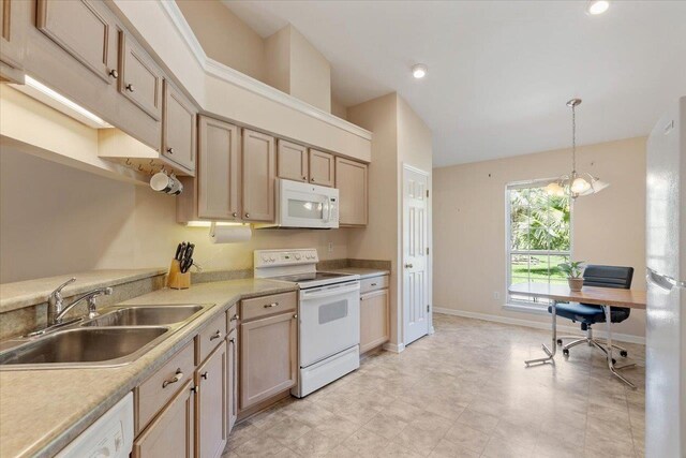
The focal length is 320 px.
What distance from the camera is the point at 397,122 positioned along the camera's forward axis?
367 cm

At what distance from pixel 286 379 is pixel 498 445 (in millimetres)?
1494

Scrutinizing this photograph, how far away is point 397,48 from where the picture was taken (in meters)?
3.06

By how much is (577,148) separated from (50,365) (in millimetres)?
5375

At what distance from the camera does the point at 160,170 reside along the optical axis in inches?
81.3

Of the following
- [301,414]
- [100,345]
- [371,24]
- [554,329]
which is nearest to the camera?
[100,345]

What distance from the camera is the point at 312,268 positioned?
3.43 m

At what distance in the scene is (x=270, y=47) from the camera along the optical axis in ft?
10.5

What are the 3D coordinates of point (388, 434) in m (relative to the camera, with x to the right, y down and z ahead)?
(0.30, 1.36, 2.08)

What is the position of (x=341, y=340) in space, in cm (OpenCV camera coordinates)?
(-1, 102, 289)

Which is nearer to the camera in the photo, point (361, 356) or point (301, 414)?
point (301, 414)

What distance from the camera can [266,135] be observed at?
2787mm

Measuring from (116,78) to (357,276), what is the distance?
2334 mm

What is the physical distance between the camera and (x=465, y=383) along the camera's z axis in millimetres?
2818

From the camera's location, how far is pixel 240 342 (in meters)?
2.14

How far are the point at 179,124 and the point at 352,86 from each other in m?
2.29

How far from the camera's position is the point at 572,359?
3.35 metres

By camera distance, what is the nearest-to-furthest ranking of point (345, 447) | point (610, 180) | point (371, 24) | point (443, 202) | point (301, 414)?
1. point (345, 447)
2. point (301, 414)
3. point (371, 24)
4. point (610, 180)
5. point (443, 202)

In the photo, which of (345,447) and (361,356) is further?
(361,356)

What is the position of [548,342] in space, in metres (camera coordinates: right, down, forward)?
(2.54, 1.41, 3.91)

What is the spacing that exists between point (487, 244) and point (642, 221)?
1783 millimetres

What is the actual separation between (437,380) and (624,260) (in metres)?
2.94
